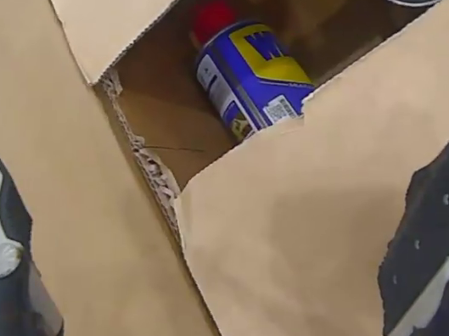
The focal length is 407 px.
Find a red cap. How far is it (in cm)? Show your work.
Location: (214, 19)
Endpoints: (191, 32), (230, 5)
Apparent size = sqrt((230 - 191)**2 + (32 - 5)**2) = 47 px
Actual size ~ 3.5 cm
Depth = focal length * actual size / apparent size = 407 * 3.5 / 47 = 30.3 cm
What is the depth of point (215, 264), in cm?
15.5
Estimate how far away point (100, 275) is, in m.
0.181
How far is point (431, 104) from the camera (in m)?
0.122
